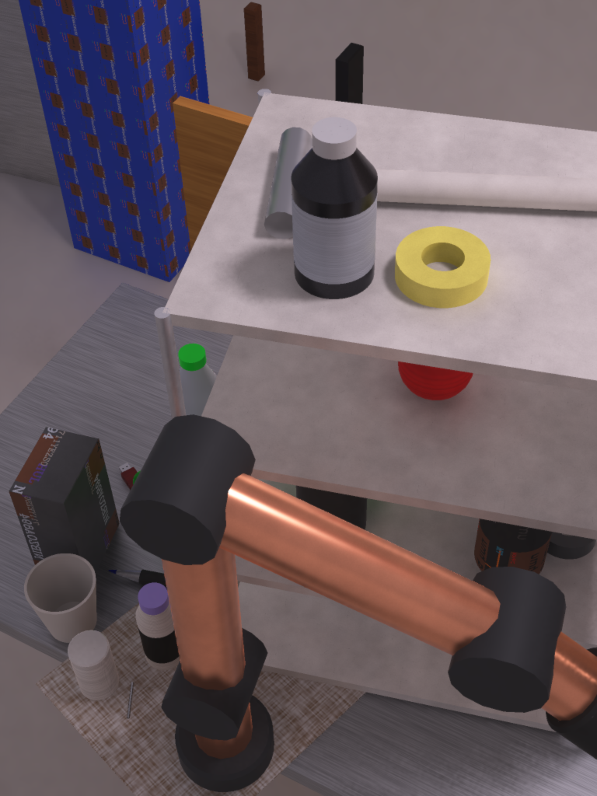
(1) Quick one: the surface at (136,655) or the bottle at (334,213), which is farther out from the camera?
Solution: The surface at (136,655).
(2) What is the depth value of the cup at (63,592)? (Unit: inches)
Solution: Approx. 49.0 inches.
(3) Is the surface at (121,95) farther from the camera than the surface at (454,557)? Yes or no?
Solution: Yes.
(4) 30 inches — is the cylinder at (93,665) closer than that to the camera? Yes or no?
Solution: No.
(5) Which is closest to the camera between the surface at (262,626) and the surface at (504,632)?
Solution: The surface at (504,632).
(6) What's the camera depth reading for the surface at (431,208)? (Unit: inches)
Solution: Approx. 35.3 inches.
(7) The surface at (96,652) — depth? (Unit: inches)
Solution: Approx. 44.6 inches.
